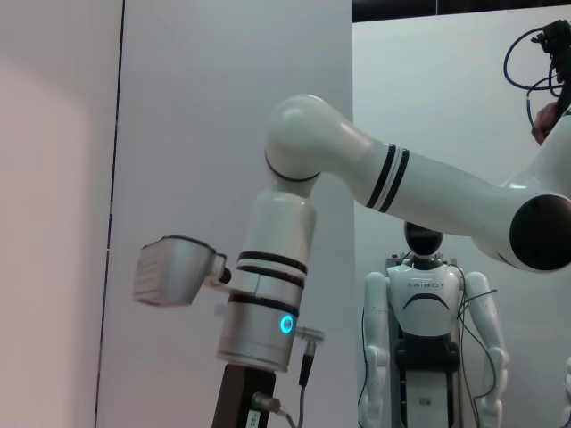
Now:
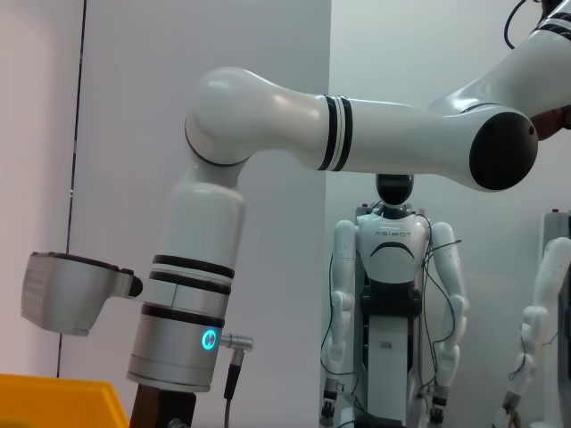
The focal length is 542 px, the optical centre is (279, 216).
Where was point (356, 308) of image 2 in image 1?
[391, 363]
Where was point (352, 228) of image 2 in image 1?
[383, 280]
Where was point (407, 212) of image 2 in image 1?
[438, 262]
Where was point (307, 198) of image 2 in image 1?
[337, 256]
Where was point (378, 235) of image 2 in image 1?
[410, 287]
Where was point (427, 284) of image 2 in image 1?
[464, 337]
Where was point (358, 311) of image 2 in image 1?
[393, 367]
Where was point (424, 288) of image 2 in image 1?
[461, 341]
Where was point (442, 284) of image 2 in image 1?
[480, 336]
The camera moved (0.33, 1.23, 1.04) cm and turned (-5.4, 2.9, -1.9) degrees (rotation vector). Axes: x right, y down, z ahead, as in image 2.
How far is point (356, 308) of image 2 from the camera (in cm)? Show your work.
Same point in image 1: (391, 363)
Lens distortion: small
With the camera's turn undone = (391, 363) rotated by (5.4, -2.9, 1.9) degrees = (357, 311)
Shift in y = 311 - 308 = 3 px, too small to triangulate
Estimated depth ~ 262.0 cm
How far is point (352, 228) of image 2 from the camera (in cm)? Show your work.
Same point in image 1: (383, 280)
Lens distortion: small
With the camera's turn undone = (383, 280) rotated by (5.4, -2.9, 1.9) degrees = (353, 231)
Shift in y = 231 - 228 = 3 px, too small to triangulate
Estimated depth ~ 245.5 cm
